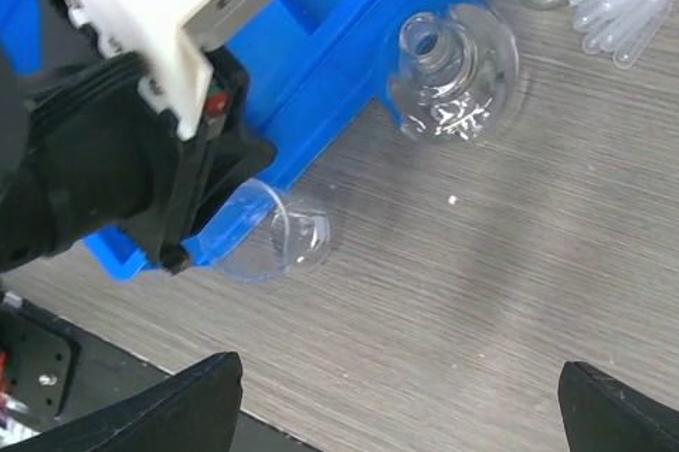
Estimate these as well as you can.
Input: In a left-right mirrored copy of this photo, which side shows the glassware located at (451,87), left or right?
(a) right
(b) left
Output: b
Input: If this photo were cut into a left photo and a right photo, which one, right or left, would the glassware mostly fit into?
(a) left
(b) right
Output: b
